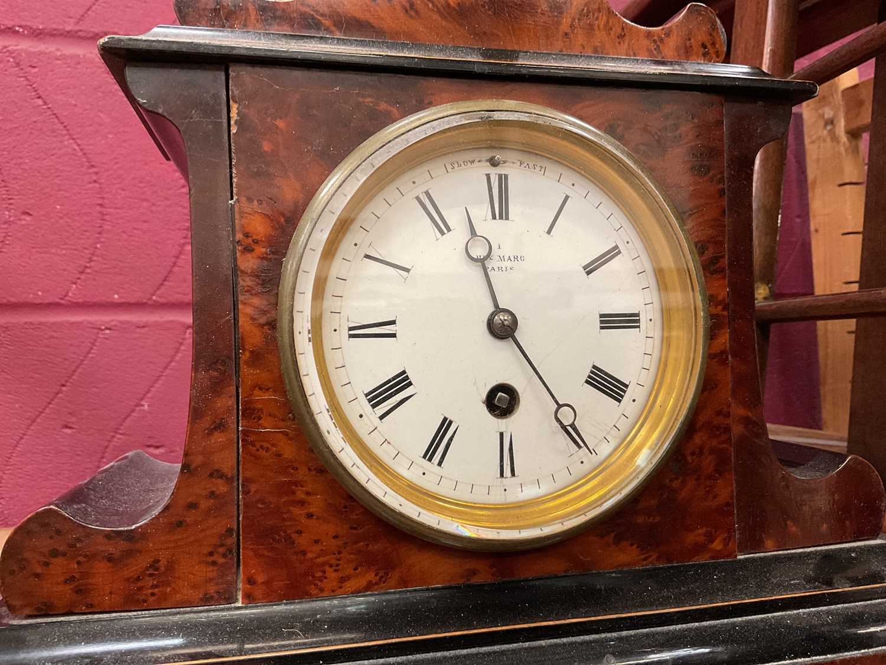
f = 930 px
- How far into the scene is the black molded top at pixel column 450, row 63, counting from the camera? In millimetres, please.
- Estimated at 244 mm.
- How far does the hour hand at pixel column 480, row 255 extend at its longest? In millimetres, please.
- Approximately 34 mm.
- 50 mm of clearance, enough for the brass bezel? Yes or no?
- No
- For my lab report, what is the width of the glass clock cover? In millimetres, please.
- About 116 mm.
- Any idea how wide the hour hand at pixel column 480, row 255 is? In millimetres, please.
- Around 6 mm, I'd say.
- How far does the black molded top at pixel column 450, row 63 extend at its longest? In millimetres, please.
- Around 188 mm long.
